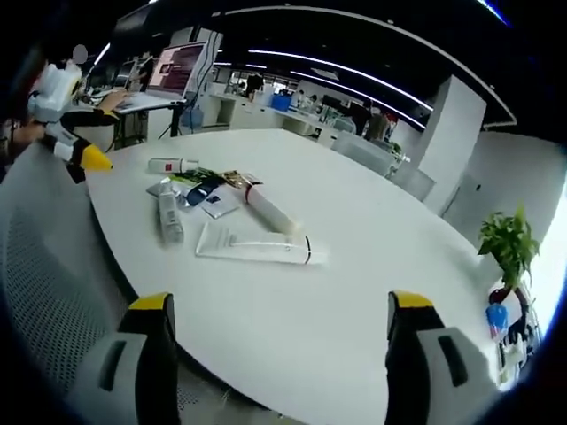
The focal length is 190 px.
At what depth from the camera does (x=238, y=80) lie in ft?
15.106

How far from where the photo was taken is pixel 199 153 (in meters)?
0.485

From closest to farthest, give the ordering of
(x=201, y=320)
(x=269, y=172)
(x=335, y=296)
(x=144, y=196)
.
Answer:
(x=201, y=320), (x=335, y=296), (x=144, y=196), (x=269, y=172)

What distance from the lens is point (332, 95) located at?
4.544m

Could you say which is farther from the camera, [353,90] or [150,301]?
[353,90]

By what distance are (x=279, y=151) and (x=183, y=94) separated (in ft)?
1.402

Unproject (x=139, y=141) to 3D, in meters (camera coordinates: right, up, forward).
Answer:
(-1.565, 0.784, 1.505)

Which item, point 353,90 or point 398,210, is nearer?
point 398,210

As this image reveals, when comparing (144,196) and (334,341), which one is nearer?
(334,341)

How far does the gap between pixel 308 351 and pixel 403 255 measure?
344 mm

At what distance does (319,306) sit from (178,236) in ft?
0.681

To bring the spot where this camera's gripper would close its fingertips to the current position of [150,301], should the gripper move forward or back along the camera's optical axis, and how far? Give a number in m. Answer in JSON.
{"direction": "back", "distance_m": 0.050}

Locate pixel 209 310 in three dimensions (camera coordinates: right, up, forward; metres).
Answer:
(-0.078, -0.107, 0.172)

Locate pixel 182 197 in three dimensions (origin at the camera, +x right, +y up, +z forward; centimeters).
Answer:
(-17.8, 2.8, 30.3)

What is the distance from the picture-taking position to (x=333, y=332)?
189mm

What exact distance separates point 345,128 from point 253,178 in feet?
10.340

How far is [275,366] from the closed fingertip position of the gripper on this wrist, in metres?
0.102

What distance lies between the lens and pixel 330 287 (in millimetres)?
249

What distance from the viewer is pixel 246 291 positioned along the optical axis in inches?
8.16

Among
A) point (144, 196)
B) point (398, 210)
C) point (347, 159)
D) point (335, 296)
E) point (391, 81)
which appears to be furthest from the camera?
point (391, 81)

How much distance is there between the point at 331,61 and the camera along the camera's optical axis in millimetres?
3405

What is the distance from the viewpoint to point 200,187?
343 mm

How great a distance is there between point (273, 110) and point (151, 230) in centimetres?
271.9

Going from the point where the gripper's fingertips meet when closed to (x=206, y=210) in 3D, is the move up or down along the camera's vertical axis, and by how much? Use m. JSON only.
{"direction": "up", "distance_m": 0.059}

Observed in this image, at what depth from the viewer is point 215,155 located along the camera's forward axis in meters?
0.502

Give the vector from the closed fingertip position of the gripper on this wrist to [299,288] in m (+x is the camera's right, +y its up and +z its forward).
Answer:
(0.013, -0.046, 0.107)

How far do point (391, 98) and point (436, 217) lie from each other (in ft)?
16.032
